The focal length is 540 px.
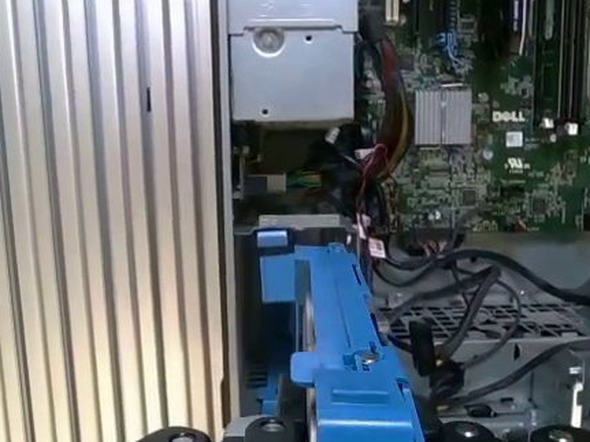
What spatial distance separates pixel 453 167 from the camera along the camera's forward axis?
1.442 ft

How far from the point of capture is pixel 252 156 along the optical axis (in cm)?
33.0

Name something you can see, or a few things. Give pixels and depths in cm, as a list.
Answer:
- blue rail [341,345]: 14.1 cm

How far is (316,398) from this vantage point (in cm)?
11.0

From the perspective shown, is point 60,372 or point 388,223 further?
point 60,372

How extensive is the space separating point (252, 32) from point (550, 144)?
0.28 m

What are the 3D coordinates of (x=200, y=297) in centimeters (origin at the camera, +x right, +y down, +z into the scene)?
(-8.2, 6.7, 47.4)

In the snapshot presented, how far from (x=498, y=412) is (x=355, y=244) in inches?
6.24

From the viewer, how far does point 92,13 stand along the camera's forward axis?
0.45 meters

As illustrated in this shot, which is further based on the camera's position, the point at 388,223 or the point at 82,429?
the point at 82,429

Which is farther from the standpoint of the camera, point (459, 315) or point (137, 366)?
point (137, 366)

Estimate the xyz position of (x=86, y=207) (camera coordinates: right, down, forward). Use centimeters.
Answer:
(-17.8, -1.2, 46.4)

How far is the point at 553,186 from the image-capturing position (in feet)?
1.45

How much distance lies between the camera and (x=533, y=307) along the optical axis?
0.44 m

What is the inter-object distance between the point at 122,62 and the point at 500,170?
1.060 ft

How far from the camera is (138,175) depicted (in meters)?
0.46

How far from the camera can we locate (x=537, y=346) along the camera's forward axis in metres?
0.37

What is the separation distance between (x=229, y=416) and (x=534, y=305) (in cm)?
27.6
